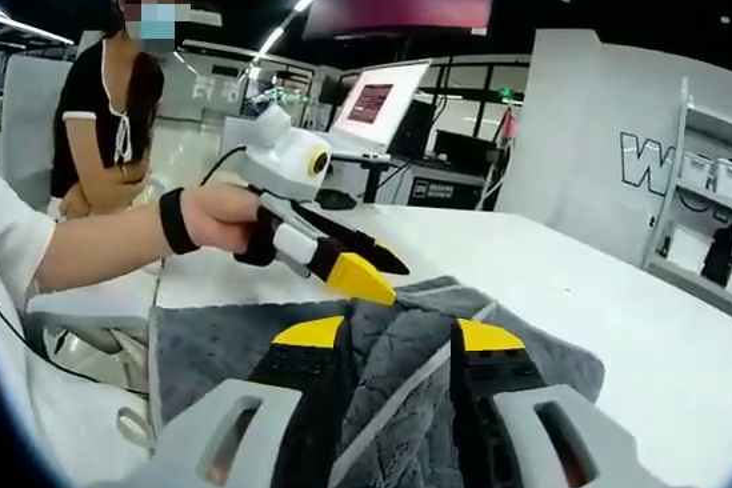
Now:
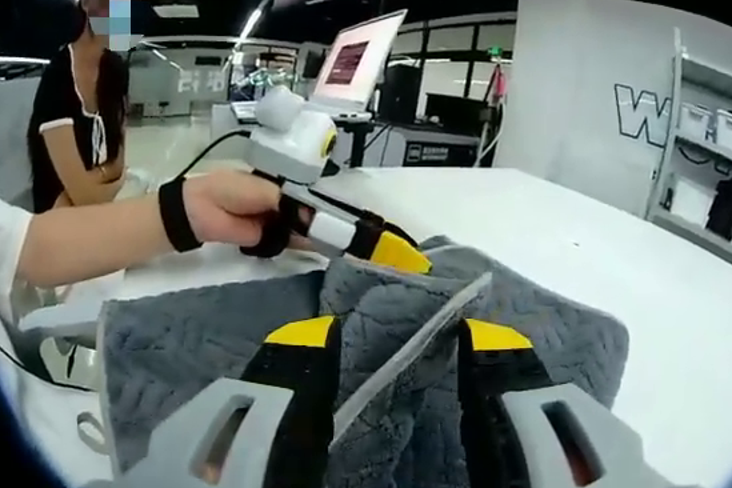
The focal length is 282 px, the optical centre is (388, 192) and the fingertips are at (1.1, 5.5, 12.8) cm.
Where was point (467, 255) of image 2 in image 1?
[471, 295]
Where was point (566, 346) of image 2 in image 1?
[549, 373]
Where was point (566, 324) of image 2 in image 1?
[551, 357]
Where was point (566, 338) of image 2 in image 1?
[549, 367]
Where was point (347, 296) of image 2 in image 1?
[374, 321]
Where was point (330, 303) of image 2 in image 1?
[358, 326]
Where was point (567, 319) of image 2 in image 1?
[552, 353]
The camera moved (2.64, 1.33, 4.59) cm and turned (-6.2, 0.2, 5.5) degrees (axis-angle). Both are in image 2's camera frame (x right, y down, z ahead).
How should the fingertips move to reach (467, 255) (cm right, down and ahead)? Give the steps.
In image 1: (471, 295)
Lens distortion: small
With the camera's turn undone = (471, 295) rotated by (6.2, -0.2, -5.5) degrees = (475, 254)
Parallax in x = 475 - 467 = 8 px, too small to triangulate
Depth by eye ≈ 27.5 cm
Right of the camera ≈ 8.0 cm
Down from the camera ≈ 6.4 cm
Offset = (right, down, depth) - fingertips = (8.0, 6.4, 27.5) - (1.1, 5.5, 12.8) = (6.9, 0.9, 14.7) cm
Between the fingers? no
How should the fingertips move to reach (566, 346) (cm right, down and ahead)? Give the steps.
In image 1: (549, 373)
Lens distortion: too large to triangulate
Depth by eye ≈ 15.5 cm
Right of the camera ≈ 13.1 cm
Down from the camera ≈ 11.4 cm
Offset = (right, down, depth) - fingertips = (13.1, 11.4, 15.5) - (1.1, 5.5, 12.8) = (12.0, 5.9, 2.7) cm
Between the fingers? no
